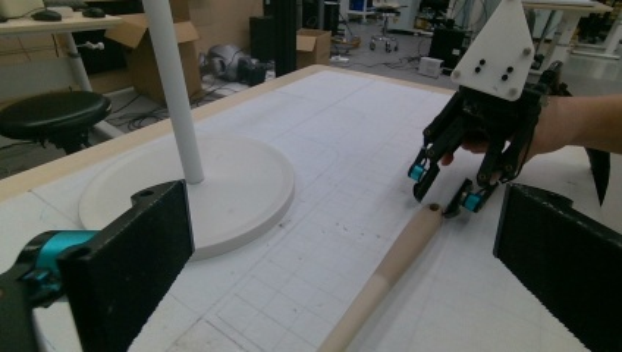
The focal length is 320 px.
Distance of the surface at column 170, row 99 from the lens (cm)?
about 28.1 centimeters
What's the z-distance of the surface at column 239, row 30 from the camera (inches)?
about 114.4 inches
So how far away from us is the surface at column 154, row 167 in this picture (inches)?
about 13.8 inches
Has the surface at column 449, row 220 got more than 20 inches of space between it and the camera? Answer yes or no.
no
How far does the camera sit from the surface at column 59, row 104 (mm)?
about 1045 millimeters
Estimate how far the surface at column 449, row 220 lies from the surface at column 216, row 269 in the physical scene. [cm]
about 22.0 centimeters
